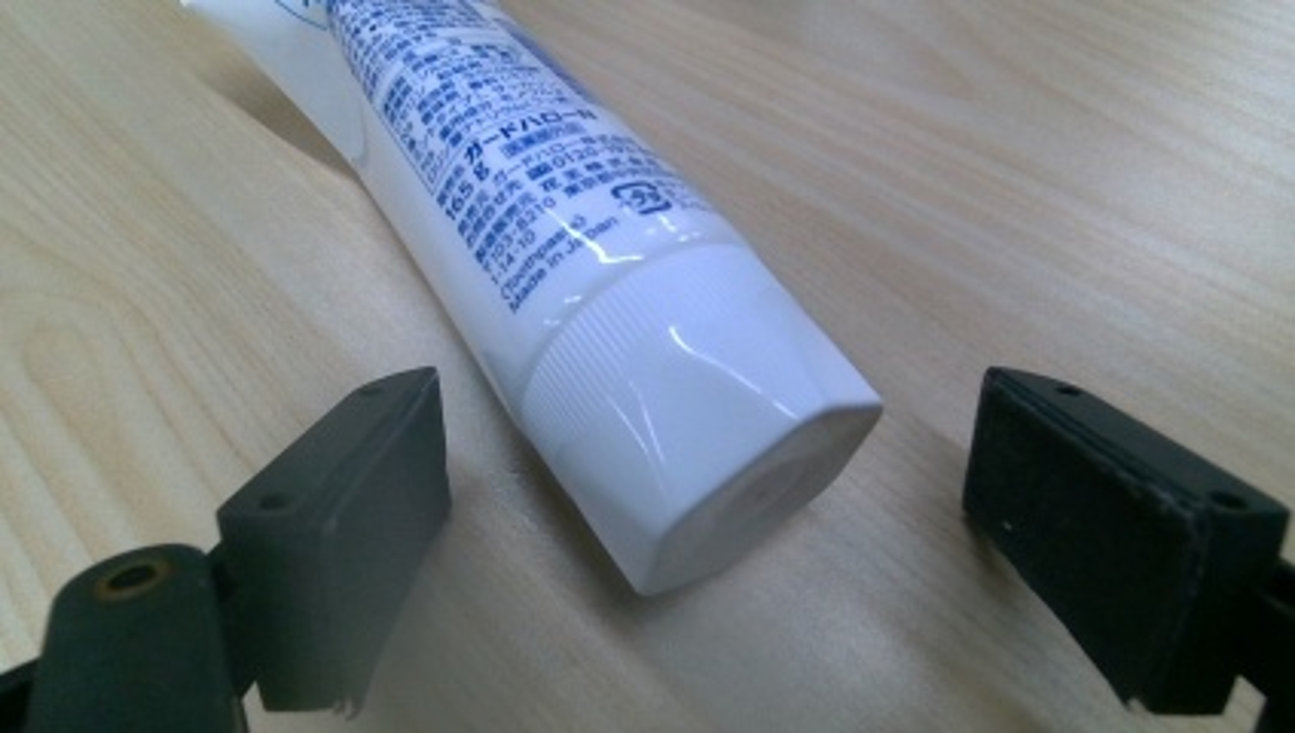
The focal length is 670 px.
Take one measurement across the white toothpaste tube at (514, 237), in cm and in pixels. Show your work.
Real size: about 3.4 cm
Endpoints: (441, 294), (639, 142)
Size in the image = sqrt((639 - 441)^2 + (294 - 142)^2) = 250 px
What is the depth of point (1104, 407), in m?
0.08
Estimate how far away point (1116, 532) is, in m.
0.07
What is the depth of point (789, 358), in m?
0.07
